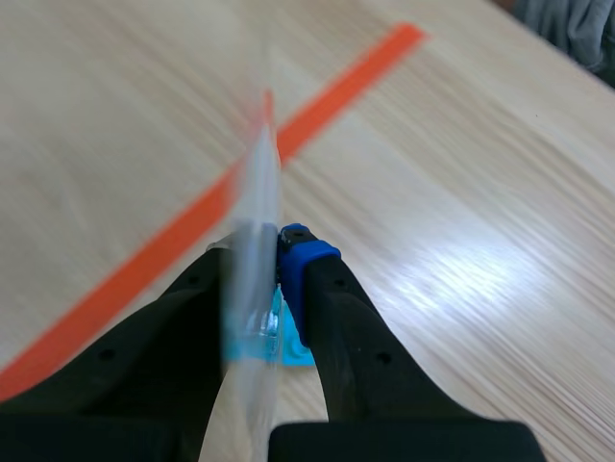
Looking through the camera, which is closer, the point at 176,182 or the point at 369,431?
the point at 369,431

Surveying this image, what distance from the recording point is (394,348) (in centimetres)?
7.1

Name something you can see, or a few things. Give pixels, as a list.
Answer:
- card (256, 220)

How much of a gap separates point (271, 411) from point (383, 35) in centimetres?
26.0

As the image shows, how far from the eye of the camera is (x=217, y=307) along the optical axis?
10.1 cm

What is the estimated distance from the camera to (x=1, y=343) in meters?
0.191

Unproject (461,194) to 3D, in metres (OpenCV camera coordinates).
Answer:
(0.095, -0.022, 0.241)

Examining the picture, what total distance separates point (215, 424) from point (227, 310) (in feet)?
0.358

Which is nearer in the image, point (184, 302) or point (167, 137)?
point (184, 302)

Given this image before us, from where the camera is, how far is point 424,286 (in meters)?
0.220

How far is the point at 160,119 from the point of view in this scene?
0.779 ft

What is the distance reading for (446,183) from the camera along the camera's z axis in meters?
0.242

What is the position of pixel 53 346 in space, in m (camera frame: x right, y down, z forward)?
(-0.135, 0.061, 0.193)

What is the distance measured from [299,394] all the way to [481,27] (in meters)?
0.292

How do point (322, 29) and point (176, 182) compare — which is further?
point (322, 29)

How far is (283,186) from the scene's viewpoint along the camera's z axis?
232 millimetres

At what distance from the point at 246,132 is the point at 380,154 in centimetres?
8.7

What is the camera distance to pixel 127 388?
0.064 m
